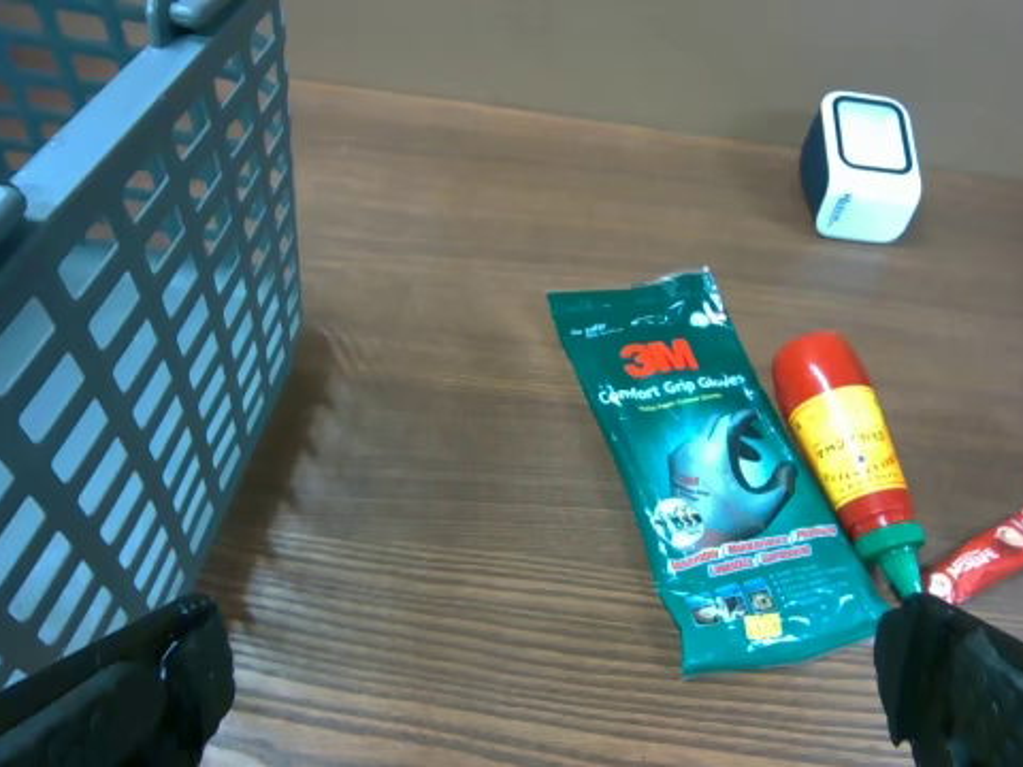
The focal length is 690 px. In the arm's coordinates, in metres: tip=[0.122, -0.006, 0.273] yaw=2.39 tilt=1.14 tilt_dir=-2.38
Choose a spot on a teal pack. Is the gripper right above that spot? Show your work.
Teal pack: pixel (768, 593)
Spot straight below the gripper: below the image
Error right in the image ≈ 0.150 m
Error up in the image ≈ 0.121 m
Image right, in the arm's axes = (cos(yaw), sin(yaw)) = (cos(2.39), sin(2.39)) = (-0.731, 0.683)
Image up, in the arm's axes = (-sin(yaw), cos(yaw)) = (-0.683, -0.731)
Move = error right · image right + error up · image up = 0.150 · (-0.731, 0.683) + 0.121 · (-0.683, -0.731) = (-0.192, 0.014) m
New position = tip + move = (0.122, -0.006) + (-0.192, 0.014) = (-0.070, 0.008) m
Distance to move = √((-0.192)² + 0.014²) = 0.193 m
Lined up (within 0.02 m)? 0.193 ≥ 0.02, so no
